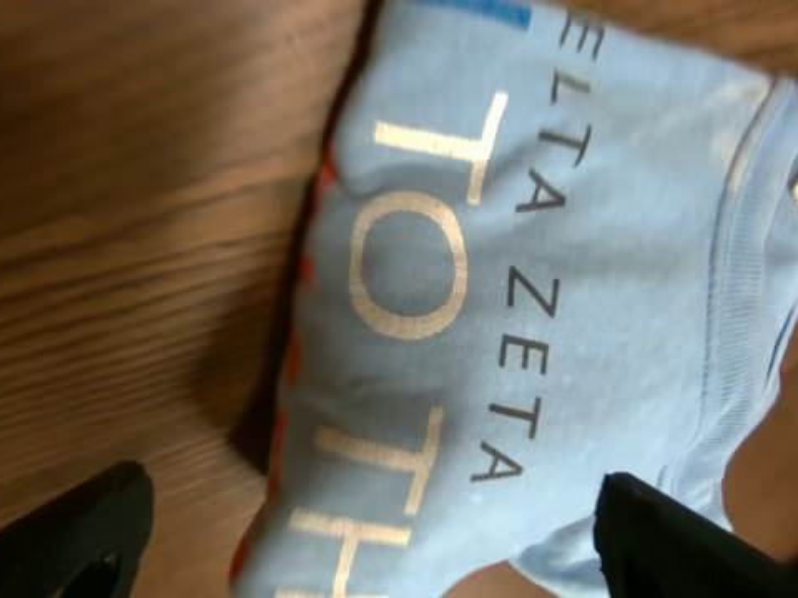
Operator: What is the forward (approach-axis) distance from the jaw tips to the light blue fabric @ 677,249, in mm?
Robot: Roughly 79mm ahead of the tips.
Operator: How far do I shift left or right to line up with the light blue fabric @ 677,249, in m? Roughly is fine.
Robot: 0.09m right or so.
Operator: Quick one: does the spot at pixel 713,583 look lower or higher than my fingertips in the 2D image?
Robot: The spot at pixel 713,583 is lower in the 2D image.
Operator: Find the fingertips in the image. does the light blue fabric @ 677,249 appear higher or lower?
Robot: In the image, the light blue fabric @ 677,249 appears higher than the fingertips.
